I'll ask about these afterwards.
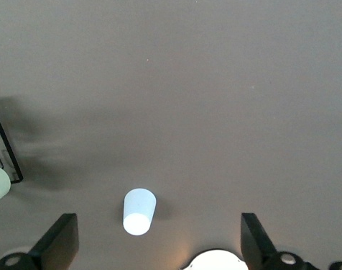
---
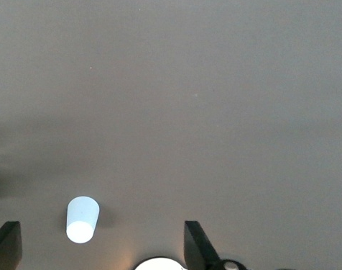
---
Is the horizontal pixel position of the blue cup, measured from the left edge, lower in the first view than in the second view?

No

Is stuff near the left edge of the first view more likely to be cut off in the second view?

Yes

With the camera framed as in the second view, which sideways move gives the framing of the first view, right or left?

Left

